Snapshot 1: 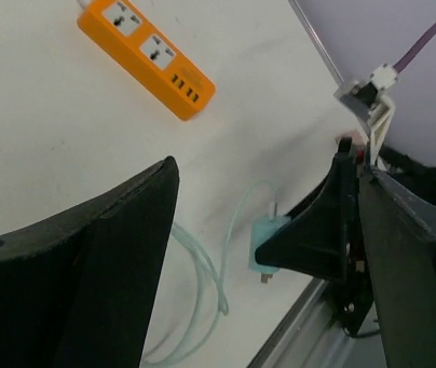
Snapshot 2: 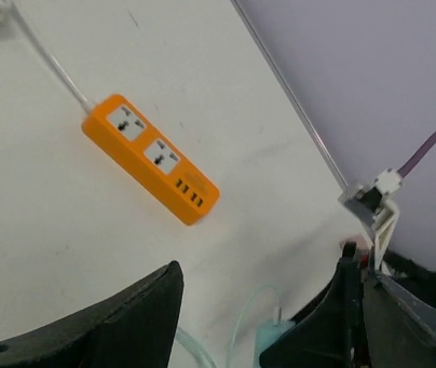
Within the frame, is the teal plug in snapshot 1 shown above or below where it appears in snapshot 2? above
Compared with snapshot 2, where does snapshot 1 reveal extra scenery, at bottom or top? bottom
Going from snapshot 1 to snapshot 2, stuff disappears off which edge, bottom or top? bottom
